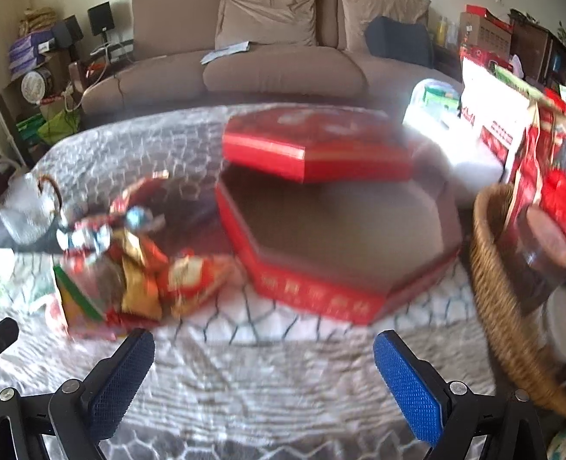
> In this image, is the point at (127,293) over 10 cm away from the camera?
yes
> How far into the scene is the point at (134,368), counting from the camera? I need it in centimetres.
~7.9 cm
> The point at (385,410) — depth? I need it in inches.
~6.9 in
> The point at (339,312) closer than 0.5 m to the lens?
yes
